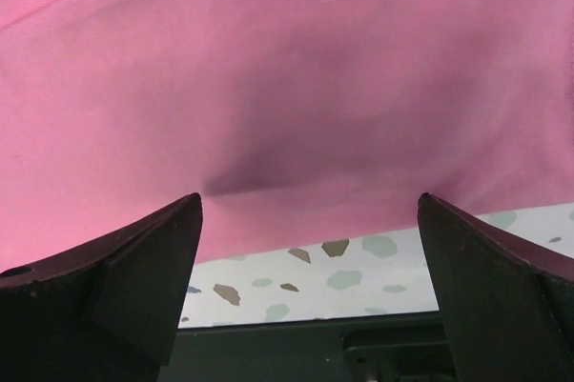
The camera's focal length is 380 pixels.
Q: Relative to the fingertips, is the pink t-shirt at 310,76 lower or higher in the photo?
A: higher
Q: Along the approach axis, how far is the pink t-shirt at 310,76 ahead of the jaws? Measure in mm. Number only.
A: 21
